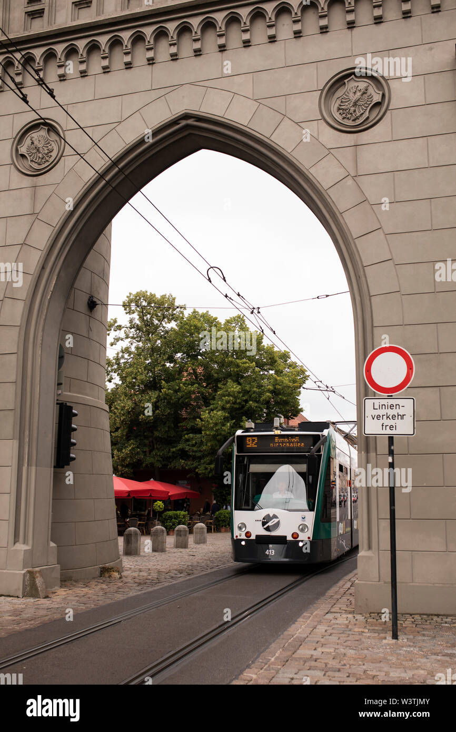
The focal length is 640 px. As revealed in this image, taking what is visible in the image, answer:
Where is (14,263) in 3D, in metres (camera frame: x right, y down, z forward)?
(-3.70, -1.78, 11.03)

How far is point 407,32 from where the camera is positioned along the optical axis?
31.7ft

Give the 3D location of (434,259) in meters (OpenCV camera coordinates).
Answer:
(2.93, -1.51, 9.04)

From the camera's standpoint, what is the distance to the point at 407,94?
31.3 feet

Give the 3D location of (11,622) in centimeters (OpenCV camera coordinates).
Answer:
(-269, 318, 791)

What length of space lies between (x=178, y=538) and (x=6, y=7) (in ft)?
50.8

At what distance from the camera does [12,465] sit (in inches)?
401

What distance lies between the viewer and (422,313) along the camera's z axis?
8961 millimetres

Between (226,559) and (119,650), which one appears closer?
(119,650)

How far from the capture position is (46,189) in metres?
11.2

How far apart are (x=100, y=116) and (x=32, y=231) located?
2342mm

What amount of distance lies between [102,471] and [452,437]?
705cm

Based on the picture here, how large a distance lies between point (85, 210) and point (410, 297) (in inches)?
225

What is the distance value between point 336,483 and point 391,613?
728cm

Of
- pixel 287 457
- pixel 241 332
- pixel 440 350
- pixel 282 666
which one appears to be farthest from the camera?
pixel 241 332

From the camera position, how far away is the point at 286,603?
9.70 meters

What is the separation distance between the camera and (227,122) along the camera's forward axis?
1044 centimetres

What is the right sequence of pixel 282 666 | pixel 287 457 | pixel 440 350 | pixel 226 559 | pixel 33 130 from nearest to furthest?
pixel 282 666 → pixel 440 350 → pixel 33 130 → pixel 287 457 → pixel 226 559

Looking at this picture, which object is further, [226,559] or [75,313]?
[226,559]

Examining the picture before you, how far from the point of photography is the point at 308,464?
13.4 meters

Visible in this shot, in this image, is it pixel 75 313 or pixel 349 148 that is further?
pixel 75 313

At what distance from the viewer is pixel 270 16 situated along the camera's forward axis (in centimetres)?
1047
